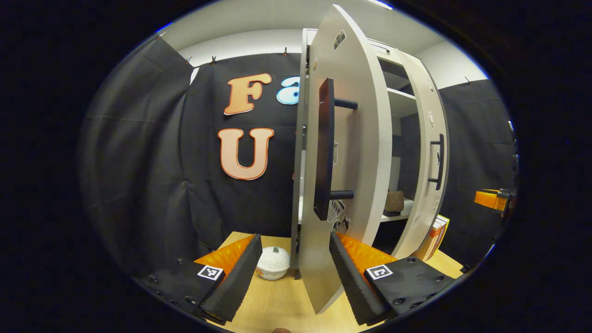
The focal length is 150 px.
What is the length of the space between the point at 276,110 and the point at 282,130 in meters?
0.128

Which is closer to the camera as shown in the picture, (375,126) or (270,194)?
(375,126)

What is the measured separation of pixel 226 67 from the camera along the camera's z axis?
2.207 feet

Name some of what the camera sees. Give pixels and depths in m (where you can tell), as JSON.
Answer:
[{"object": "brown shoe", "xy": [394, 202], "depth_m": 0.361}, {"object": "wooden floor", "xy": [277, 300]}]

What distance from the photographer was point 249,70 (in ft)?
2.263

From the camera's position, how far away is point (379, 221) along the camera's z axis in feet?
0.379

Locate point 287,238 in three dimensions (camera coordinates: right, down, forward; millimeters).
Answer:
(-45, 457, 773)

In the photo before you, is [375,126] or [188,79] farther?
[188,79]

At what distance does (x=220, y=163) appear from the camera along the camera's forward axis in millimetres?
738

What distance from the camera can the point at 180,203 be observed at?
0.589m

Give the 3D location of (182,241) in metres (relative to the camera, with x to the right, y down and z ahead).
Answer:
(-0.637, 0.464, 0.550)

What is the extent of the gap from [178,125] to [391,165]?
1.128m

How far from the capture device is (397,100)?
0.406 m

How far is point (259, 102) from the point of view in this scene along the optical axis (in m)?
0.703

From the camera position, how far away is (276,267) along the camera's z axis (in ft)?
1.369

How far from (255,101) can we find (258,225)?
0.807m

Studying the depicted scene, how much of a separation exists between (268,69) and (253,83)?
0.152 m

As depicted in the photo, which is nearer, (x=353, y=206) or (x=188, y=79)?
(x=353, y=206)
